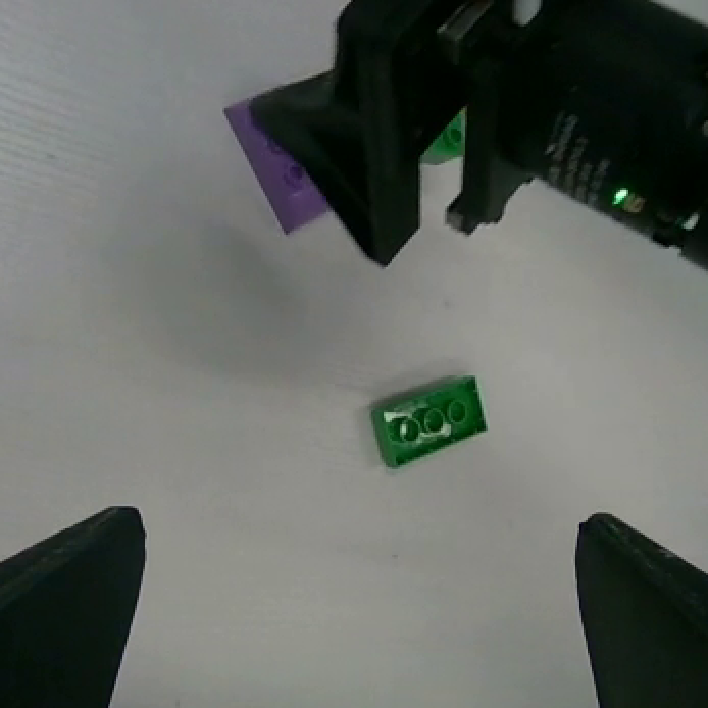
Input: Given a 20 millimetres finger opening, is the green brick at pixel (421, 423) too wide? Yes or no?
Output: Yes.
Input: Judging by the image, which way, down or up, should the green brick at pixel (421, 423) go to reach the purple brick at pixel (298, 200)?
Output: Up.
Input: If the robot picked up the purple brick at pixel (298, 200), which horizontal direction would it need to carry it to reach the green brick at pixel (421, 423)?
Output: Right.
